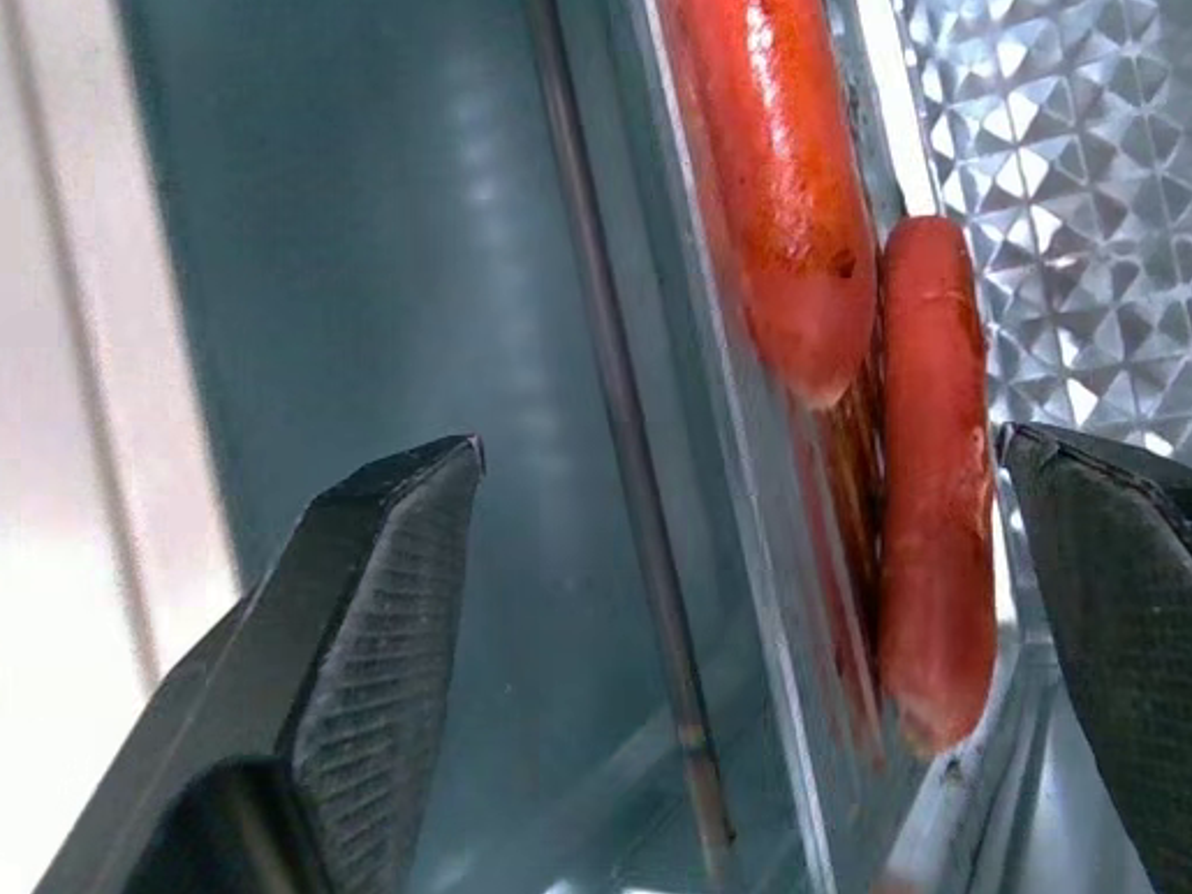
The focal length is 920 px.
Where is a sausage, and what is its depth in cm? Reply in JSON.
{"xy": [936, 633], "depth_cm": 12.2}
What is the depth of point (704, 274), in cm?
10.4
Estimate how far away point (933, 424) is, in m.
0.138
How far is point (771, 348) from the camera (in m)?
0.107
